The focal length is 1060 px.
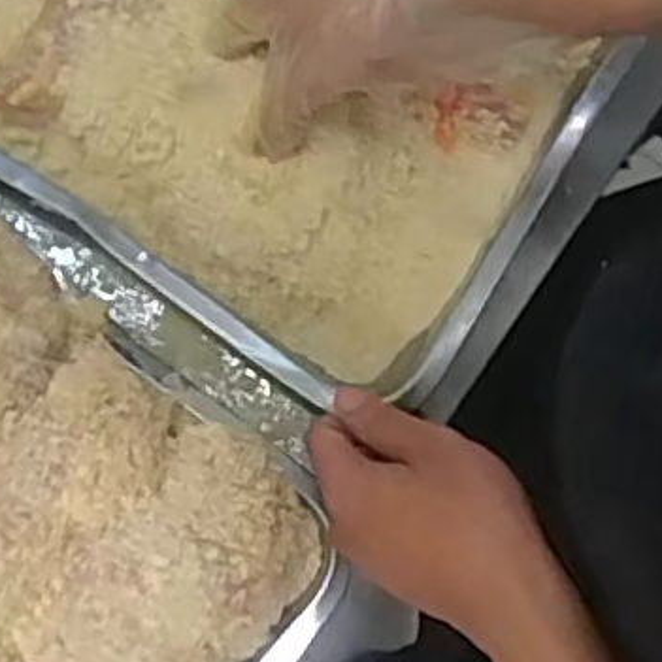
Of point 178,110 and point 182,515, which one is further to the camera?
point 178,110

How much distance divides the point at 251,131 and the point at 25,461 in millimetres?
187

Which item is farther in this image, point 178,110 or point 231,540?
point 178,110

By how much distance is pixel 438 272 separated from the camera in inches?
20.53

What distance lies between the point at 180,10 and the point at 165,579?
288 mm

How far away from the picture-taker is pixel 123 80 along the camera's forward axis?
0.519 m

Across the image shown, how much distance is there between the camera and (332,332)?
519 millimetres

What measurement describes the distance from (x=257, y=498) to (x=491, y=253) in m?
0.159

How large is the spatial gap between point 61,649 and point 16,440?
8.3 cm

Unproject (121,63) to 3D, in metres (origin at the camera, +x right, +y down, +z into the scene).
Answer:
(-0.106, -0.136, 0.522)

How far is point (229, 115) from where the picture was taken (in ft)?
1.672

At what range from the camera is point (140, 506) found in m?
0.441

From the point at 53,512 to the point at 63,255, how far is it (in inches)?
6.20

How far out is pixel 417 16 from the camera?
0.424 meters

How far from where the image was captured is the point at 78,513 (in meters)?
0.438

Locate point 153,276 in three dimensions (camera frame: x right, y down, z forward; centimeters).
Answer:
(-8.1, -2.6, 48.0)

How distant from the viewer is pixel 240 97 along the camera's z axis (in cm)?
51.1

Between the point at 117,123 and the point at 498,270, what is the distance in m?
0.200

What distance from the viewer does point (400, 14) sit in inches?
16.69

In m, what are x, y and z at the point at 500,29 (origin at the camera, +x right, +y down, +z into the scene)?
(0.070, -0.124, 0.426)
